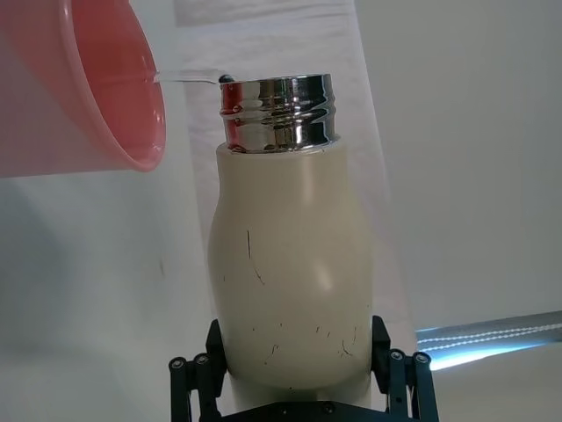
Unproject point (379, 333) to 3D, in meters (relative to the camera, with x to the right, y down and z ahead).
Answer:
(0.044, 0.054, 0.159)

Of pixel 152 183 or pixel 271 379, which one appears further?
pixel 152 183

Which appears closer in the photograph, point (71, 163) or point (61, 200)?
point (71, 163)

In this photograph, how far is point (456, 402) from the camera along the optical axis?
0.765 m

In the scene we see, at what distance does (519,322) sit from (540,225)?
0.716ft

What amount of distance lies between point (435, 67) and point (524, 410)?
784 millimetres

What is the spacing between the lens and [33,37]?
0.285 ft

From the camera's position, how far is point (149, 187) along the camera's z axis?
13.44 inches

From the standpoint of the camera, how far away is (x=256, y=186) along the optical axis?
12.4cm

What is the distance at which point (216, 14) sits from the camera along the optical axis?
0.602 meters

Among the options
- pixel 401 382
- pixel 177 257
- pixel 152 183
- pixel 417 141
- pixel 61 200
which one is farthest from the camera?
pixel 417 141

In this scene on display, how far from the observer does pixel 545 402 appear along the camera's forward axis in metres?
0.766

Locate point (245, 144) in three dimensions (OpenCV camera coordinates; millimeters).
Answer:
(-14, -26, 125)

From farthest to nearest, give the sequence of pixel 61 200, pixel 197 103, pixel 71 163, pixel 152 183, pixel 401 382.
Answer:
pixel 197 103 → pixel 152 183 → pixel 61 200 → pixel 401 382 → pixel 71 163

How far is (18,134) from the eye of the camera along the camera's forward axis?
100 millimetres

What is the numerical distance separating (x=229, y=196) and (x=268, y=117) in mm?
34

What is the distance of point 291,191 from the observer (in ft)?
0.402

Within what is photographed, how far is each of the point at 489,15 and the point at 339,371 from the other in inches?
34.55

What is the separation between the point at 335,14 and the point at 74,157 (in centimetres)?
61.2

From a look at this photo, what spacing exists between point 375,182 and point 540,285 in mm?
501

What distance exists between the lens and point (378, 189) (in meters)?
0.571

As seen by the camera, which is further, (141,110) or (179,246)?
(179,246)

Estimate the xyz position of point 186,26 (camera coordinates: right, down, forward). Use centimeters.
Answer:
(-17.1, -33.2, 60.1)
